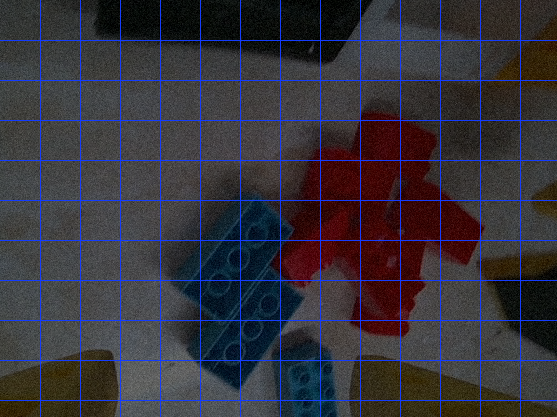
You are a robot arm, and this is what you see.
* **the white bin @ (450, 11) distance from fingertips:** 0.297 m
